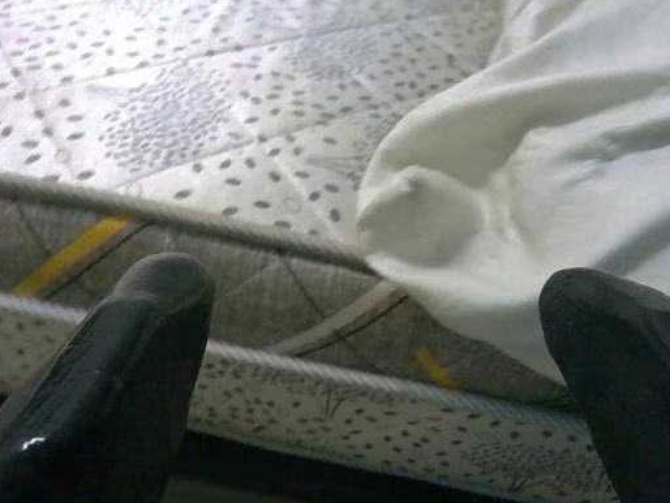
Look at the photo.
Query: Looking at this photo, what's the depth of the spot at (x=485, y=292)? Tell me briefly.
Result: Its depth is about 19.9 centimeters.
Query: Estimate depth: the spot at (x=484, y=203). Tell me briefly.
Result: Its depth is about 21.5 centimeters.
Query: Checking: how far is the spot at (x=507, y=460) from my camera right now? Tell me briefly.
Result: The spot at (x=507, y=460) sits about 36.0 centimeters away.
